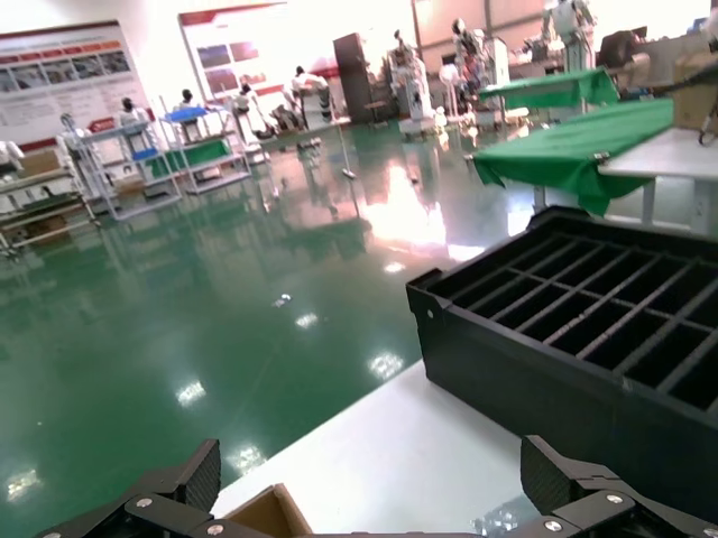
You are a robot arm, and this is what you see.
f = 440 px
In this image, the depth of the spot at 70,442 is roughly 2.07 meters.
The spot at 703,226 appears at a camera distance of 1.37 meters.
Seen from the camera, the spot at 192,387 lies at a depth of 2.28 meters.
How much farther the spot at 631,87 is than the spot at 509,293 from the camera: 4.55 meters.
